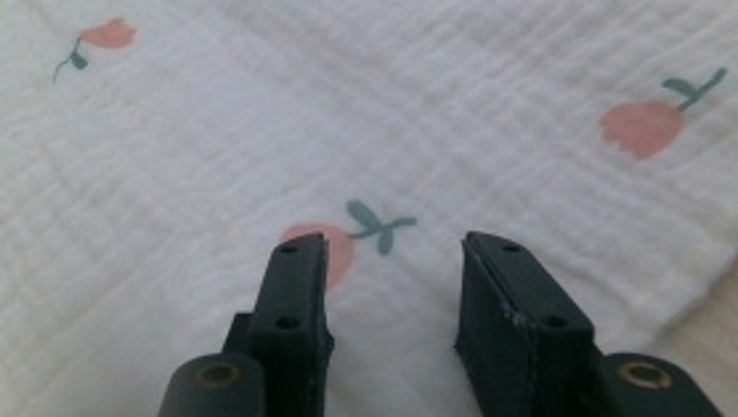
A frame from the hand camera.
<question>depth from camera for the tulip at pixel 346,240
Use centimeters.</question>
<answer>12.5 cm</answer>
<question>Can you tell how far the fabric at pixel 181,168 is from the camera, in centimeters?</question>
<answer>14.1 cm</answer>
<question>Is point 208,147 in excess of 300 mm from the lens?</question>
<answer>no</answer>
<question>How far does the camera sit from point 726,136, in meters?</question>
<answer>0.125 m</answer>
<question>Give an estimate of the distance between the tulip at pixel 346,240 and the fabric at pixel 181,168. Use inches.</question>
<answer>1.9 in</answer>
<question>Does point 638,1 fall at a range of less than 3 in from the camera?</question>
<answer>no</answer>
